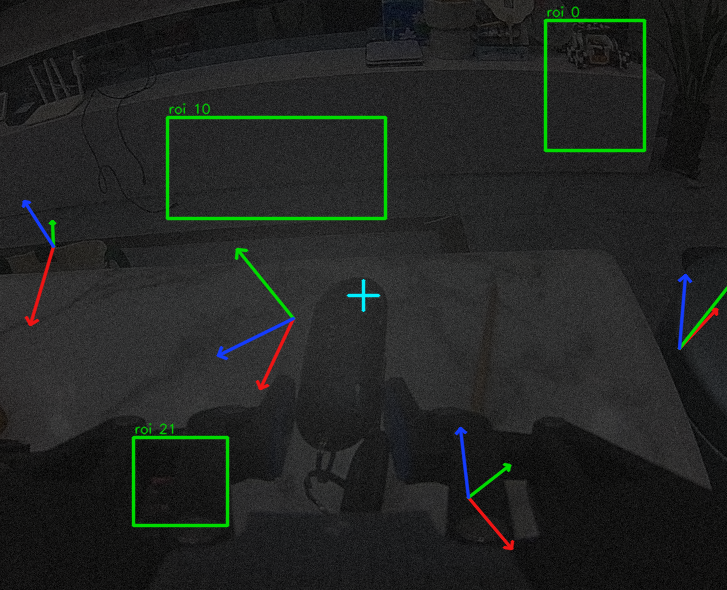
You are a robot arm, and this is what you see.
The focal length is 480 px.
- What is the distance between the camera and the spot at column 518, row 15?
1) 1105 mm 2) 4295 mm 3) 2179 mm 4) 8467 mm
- 1
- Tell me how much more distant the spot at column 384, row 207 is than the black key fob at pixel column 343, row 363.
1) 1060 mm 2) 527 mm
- 1
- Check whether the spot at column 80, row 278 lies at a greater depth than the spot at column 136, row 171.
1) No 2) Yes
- 1
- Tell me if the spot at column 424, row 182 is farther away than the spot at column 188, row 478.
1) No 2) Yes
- 2
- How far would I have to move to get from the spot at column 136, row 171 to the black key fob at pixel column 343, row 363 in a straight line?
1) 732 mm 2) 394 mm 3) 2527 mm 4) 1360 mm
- 4
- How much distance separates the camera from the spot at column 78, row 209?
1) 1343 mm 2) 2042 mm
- 1
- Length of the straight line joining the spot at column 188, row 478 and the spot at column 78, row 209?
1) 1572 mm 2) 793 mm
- 1
